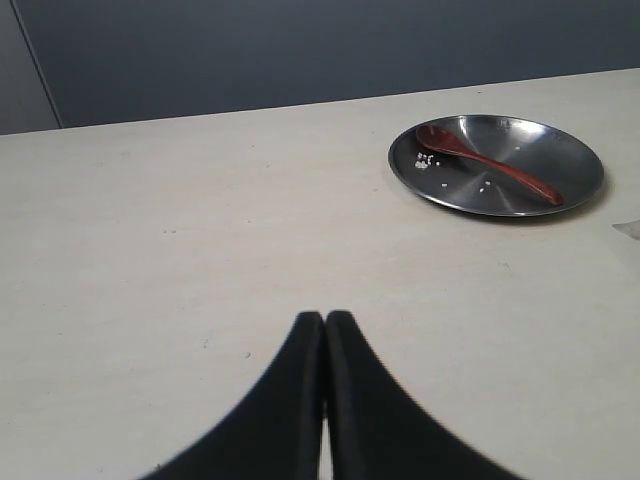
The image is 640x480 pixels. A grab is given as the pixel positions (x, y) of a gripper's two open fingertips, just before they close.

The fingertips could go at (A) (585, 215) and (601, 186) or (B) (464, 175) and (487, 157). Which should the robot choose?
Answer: B

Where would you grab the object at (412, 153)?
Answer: [[475, 183], [499, 159]]

